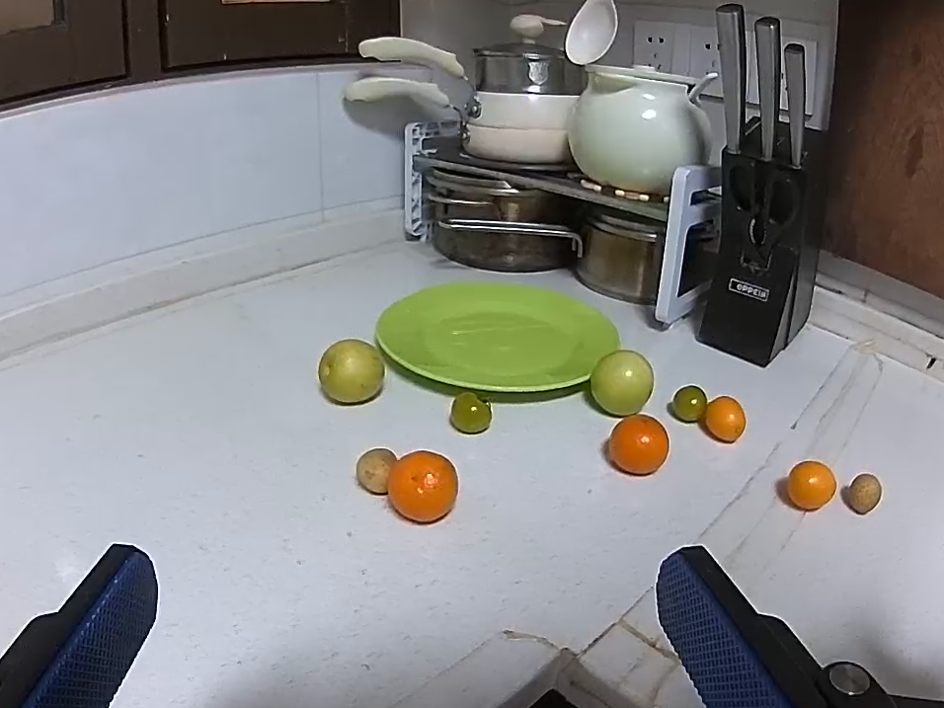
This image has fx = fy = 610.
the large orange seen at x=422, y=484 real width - 40 millimeters
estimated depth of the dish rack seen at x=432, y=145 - 773 millimeters
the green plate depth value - 559 millimeters
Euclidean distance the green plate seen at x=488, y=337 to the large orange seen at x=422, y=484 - 249 millimeters
